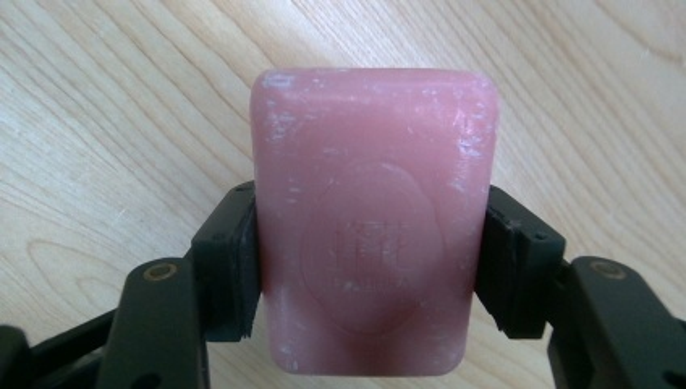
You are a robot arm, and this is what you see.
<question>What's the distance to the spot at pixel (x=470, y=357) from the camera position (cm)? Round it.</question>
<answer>Looking through the camera, the spot at pixel (x=470, y=357) is about 16 cm away.</answer>
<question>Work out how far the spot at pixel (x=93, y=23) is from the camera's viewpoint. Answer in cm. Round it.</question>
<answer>The z-distance from the camera to the spot at pixel (x=93, y=23) is 12 cm.</answer>
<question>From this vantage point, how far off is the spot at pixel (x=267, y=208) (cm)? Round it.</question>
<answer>The z-distance from the camera to the spot at pixel (x=267, y=208) is 7 cm.</answer>
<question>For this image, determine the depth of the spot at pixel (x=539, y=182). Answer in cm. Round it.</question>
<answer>In this image, the depth of the spot at pixel (x=539, y=182) is roughly 14 cm.</answer>
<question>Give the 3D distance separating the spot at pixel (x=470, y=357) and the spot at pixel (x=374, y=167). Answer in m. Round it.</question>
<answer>As the crow flies, the spot at pixel (x=470, y=357) to the spot at pixel (x=374, y=167) is 0.13 m.</answer>
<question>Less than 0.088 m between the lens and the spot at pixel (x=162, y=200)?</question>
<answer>no</answer>
